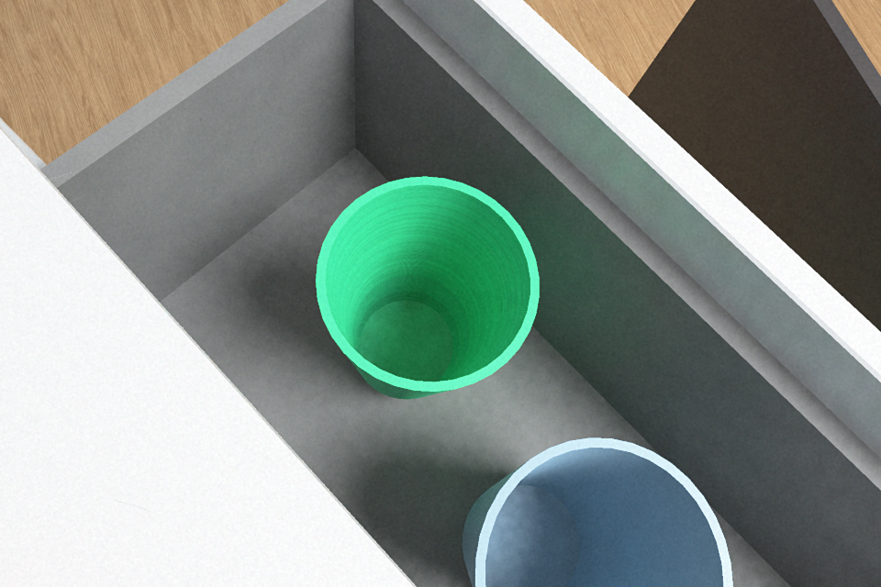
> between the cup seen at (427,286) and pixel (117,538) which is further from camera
It's the cup seen at (427,286).
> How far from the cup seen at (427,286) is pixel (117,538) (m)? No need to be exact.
Just about 0.19 m.
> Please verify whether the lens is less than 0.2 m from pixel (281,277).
no
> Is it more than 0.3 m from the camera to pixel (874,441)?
no
